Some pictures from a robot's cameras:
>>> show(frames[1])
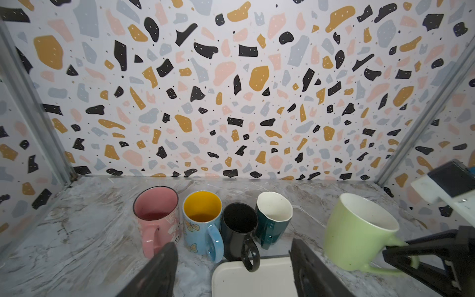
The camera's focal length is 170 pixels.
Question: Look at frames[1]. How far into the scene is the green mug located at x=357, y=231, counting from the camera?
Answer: 9.9 inches

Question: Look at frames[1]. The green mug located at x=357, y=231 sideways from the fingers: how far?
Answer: 7.4 inches to the right

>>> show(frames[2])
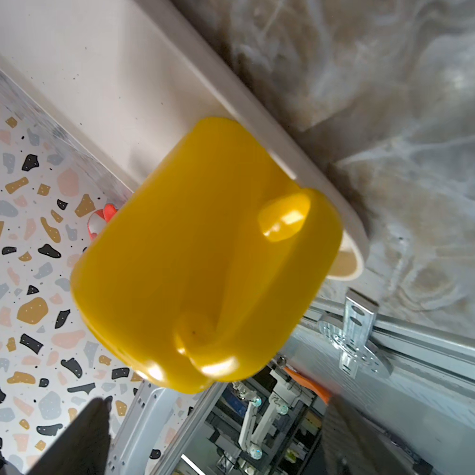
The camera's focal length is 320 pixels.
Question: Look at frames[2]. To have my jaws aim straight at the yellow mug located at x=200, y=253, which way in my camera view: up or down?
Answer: up

